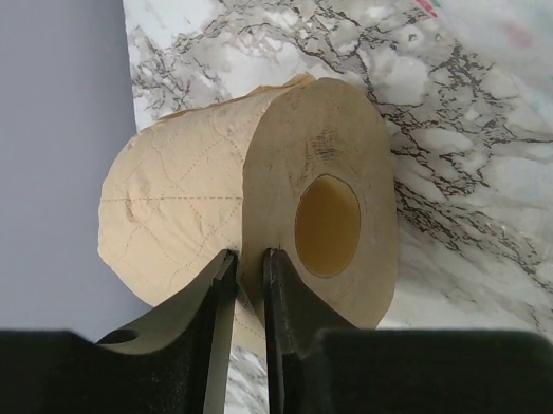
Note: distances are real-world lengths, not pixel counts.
Measured point to point, the spot at pixel (487, 253) and the spot at pixel (339, 38) are 121 millimeters apart.
Measured point to point, the spot at pixel (269, 17) and the spot at pixel (197, 186) are 134 millimeters apart.
Measured point to point, the spot at pixel (399, 258) and the spot at pixel (401, 140) are 58 millimeters apart.
In camera coordinates, the spot at pixel (401, 140) has a depth of 191 millimeters.
The camera sees the spot at pixel (197, 186) at a depth of 151 millimeters.
